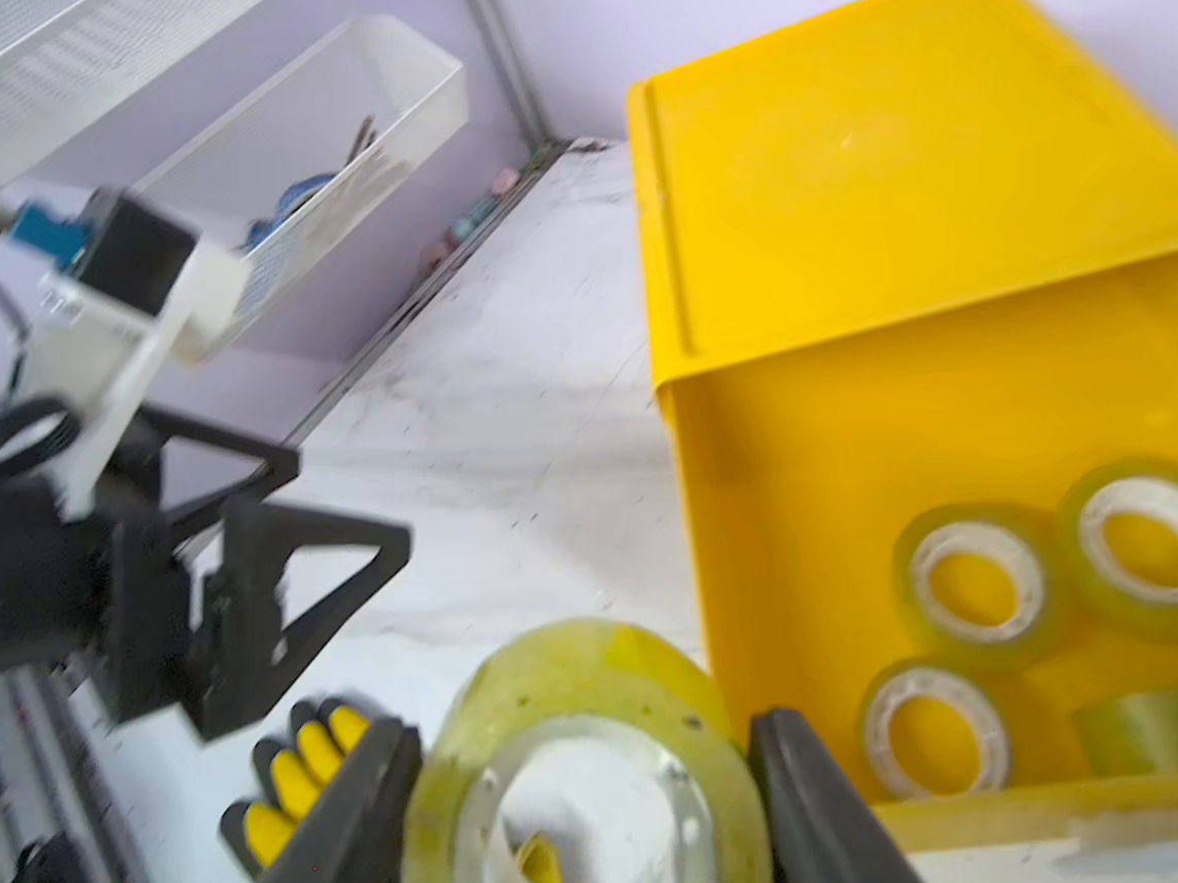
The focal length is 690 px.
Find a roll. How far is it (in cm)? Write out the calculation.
Position in the image: (586, 682)
Edges: (410, 802), (760, 802)
Size in pixels = 760 − 410 = 350 px
Physical size ≈ 3.9 cm
Distance from the camera = focal length × physical size ÷ size in pixels = 690 × 3.9 ÷ 350 = 7.7 cm
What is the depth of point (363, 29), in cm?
64.0
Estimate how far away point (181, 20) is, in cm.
45.8
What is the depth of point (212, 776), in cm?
46.2
